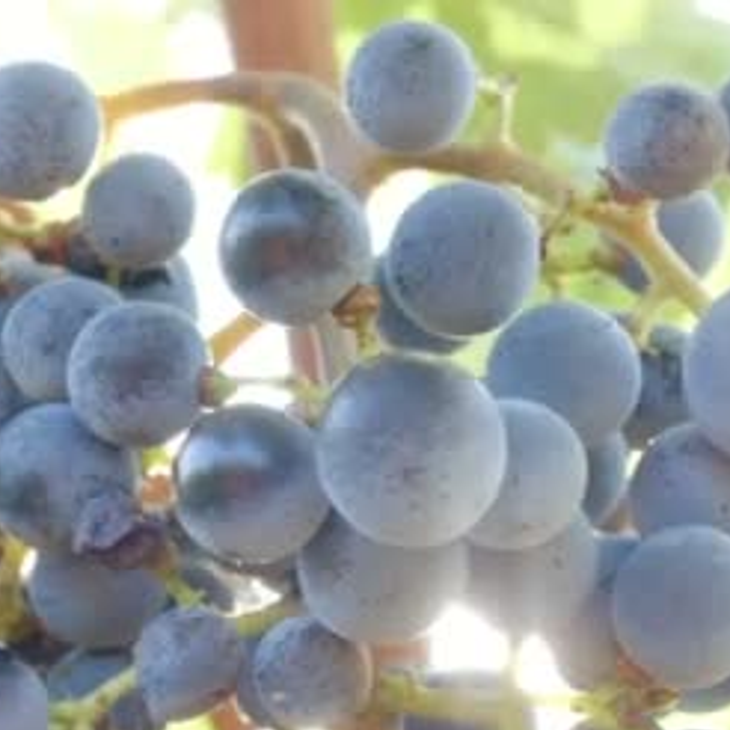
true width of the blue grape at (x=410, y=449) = 14 millimetres
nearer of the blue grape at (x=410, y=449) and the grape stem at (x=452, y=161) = the blue grape
